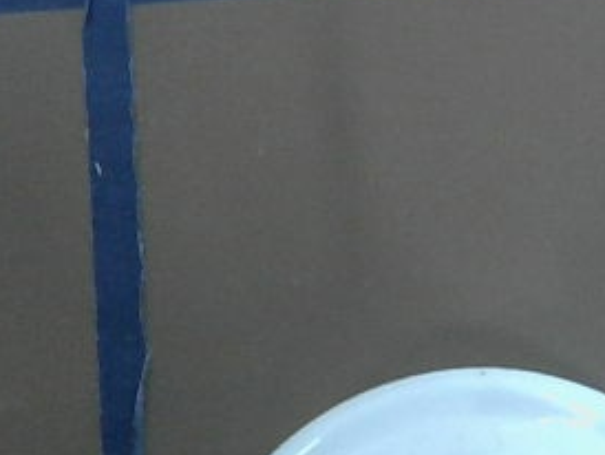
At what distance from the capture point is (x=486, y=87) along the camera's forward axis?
195 mm

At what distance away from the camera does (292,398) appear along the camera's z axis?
19.9 cm

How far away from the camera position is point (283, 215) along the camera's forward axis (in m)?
0.20

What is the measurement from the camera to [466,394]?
0.617 feet

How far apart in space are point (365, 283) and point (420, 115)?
34 mm

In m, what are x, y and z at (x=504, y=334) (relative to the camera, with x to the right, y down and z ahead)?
(0.038, 0.020, 0.195)

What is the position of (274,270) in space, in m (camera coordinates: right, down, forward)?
(-0.005, 0.008, 0.200)

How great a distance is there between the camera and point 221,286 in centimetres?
20.1

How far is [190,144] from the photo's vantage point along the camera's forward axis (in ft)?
0.66

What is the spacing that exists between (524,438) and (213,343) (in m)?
0.06

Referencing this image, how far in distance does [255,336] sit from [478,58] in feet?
0.23

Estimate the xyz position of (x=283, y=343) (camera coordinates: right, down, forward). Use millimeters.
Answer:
(-3, 22, 199)

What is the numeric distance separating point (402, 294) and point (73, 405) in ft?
0.22

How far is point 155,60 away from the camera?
202 mm

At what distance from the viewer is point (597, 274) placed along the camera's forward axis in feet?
0.63

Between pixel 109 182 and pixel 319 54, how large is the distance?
0.156 ft

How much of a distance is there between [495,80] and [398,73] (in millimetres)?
19

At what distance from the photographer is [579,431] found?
0.613ft
